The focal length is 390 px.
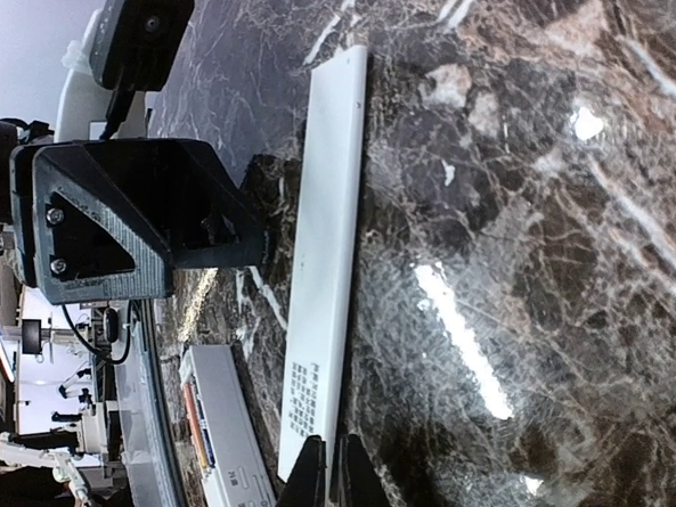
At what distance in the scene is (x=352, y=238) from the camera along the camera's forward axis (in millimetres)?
114

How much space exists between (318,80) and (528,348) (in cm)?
11.0

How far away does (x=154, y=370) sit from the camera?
356 millimetres

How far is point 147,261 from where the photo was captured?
0.367 feet

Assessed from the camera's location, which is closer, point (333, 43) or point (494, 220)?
point (494, 220)

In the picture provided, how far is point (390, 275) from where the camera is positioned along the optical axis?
10.0cm

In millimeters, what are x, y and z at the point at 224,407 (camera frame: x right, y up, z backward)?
(-50, -68, -159)

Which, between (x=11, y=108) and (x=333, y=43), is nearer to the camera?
(x=333, y=43)

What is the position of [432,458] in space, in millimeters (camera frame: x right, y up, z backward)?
(23, -49, -83)

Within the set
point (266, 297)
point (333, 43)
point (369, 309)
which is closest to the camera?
point (369, 309)

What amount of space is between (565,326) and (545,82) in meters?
0.048

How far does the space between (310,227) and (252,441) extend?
0.323 ft

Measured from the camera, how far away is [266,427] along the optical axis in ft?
0.498

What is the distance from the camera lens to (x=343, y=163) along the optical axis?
0.381ft

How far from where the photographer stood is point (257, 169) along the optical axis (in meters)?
0.174

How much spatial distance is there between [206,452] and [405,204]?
0.443 feet

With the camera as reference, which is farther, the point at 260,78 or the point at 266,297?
the point at 260,78

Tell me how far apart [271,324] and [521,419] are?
106mm

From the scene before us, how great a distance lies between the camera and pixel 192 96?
307mm

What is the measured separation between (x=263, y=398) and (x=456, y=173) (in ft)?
0.392

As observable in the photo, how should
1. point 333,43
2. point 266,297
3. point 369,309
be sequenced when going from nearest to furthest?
point 369,309 → point 333,43 → point 266,297

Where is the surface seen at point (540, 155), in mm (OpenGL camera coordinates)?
(40, 19, -68)

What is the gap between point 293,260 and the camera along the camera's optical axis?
0.141 metres
